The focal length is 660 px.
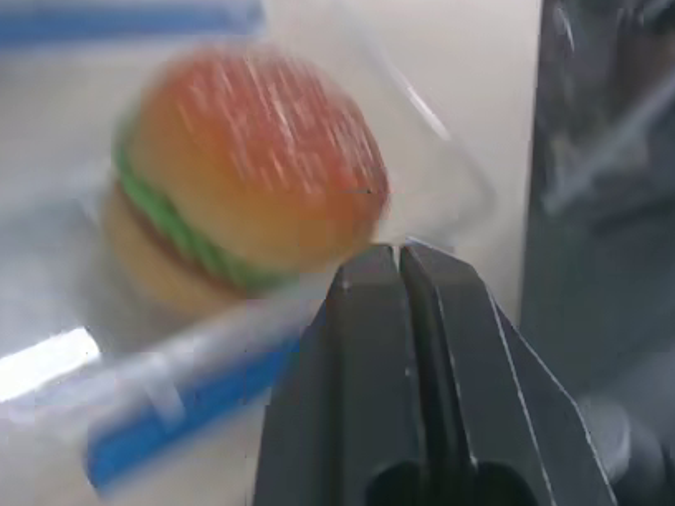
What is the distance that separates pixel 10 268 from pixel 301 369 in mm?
197

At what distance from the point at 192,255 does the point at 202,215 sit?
0.02m

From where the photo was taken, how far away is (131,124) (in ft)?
0.70

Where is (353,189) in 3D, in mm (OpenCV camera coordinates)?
(5, -20, 208)

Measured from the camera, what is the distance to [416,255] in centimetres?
8.4

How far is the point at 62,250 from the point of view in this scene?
0.24 metres

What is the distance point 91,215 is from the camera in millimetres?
253

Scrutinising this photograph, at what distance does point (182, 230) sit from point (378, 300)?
142 mm

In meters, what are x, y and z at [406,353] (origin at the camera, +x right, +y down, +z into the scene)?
(0.007, 0.010, 0.068)

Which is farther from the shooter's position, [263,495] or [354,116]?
[354,116]

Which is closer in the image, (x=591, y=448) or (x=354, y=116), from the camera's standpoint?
(x=591, y=448)

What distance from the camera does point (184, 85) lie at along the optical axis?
0.687ft

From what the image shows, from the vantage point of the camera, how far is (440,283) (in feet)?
0.26

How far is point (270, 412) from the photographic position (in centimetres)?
6.7

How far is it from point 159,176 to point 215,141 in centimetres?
2.2

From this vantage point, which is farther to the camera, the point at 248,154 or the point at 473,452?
the point at 248,154

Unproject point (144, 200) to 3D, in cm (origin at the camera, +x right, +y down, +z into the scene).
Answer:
(-6.2, -1.7, 21.1)

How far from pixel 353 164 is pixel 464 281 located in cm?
13.7

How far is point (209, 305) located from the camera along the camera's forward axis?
22.1 centimetres

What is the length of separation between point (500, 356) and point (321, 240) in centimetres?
13.8

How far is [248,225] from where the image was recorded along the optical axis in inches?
7.80
